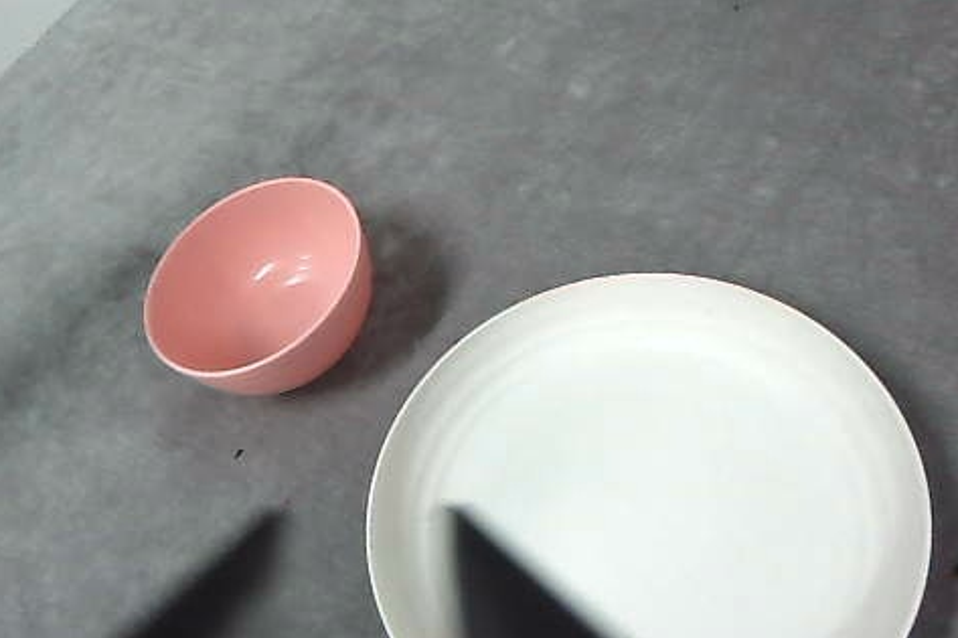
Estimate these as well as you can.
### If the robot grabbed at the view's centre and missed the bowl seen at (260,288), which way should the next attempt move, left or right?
left

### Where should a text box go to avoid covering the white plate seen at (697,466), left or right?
left

